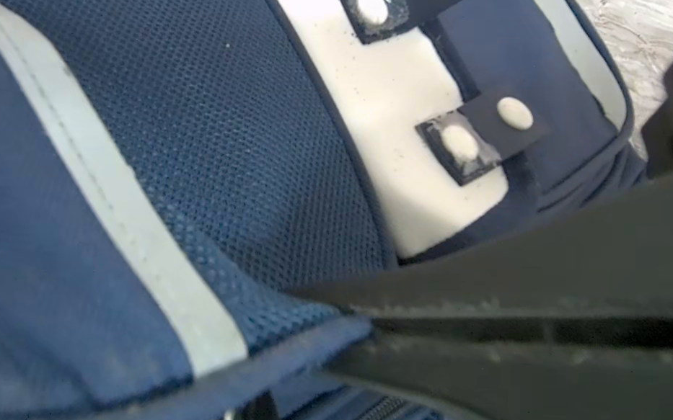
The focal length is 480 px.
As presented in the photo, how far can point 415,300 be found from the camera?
0.306 feet

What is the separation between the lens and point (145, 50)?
126 mm

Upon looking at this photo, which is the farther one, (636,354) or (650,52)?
(650,52)

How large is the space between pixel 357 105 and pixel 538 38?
0.105 m

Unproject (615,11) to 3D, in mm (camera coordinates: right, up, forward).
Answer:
(254, 179, 503)

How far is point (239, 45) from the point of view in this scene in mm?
145

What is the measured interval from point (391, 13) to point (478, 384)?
0.146 meters

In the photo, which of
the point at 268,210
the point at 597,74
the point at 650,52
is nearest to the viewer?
the point at 268,210

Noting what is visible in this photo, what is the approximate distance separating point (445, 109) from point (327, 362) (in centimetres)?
11.7

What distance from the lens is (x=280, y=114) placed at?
5.61 inches

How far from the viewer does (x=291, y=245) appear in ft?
0.418

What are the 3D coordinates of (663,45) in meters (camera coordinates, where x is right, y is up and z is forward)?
(0.297, 0.149, 0.516)

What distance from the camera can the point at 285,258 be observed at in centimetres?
12.5

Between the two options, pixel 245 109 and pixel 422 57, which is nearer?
pixel 245 109

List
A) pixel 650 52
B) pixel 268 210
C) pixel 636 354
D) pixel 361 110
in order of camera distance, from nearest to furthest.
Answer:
pixel 636 354, pixel 268 210, pixel 361 110, pixel 650 52

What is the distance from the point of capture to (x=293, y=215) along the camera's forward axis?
0.132 m

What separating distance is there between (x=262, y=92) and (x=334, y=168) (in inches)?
1.19

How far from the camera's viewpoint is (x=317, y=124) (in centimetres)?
14.9

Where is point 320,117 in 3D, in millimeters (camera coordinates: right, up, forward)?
(-6, 27, 151)

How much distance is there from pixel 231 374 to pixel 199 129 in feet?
0.231

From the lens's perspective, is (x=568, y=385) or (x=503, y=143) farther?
(x=503, y=143)

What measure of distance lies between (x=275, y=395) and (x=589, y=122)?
17.3cm

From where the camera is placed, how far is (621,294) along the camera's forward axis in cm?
8.2
